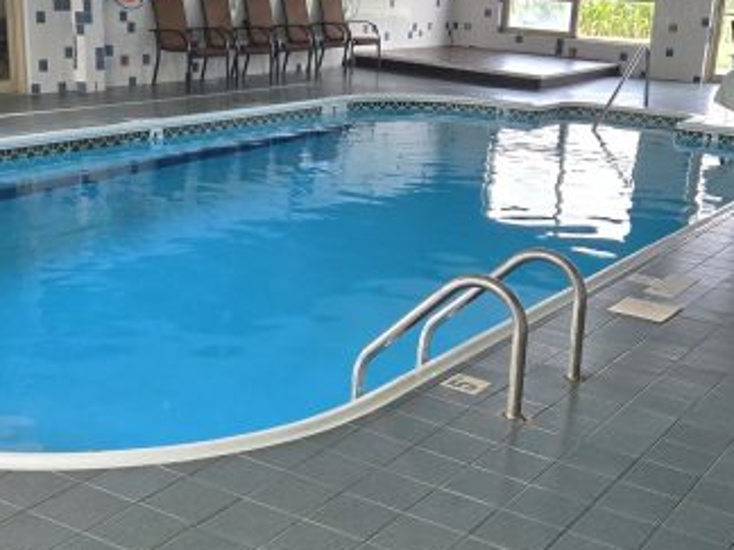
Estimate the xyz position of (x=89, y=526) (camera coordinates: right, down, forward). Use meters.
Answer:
(-0.69, 0.63, 2.81)

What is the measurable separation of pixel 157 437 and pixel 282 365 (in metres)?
0.88

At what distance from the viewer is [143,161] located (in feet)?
28.8

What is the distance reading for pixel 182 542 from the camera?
9.00ft

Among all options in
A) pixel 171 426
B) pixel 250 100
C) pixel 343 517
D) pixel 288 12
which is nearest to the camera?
pixel 343 517

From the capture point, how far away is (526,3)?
15815 millimetres

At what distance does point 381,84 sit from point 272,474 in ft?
31.0

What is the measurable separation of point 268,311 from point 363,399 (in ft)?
7.05

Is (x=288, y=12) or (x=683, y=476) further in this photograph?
(x=288, y=12)

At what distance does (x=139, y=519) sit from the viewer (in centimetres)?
285

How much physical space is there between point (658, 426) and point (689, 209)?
476 cm

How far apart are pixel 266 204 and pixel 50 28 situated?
143 inches

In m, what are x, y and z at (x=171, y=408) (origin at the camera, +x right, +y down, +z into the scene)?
(-0.78, 0.54, 4.57)

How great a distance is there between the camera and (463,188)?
840 cm

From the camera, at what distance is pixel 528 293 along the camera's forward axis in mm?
6142

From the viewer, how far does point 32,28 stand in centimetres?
1006

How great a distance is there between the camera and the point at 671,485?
3.14 metres

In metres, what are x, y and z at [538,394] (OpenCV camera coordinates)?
(0.58, 0.41, 3.77)

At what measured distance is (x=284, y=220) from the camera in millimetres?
7370

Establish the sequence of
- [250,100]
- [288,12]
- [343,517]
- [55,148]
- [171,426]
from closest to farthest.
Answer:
[343,517] < [171,426] < [55,148] < [250,100] < [288,12]

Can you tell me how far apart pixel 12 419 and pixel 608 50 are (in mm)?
12336

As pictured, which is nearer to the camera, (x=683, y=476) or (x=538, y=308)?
(x=683, y=476)

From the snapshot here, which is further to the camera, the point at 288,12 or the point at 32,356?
the point at 288,12
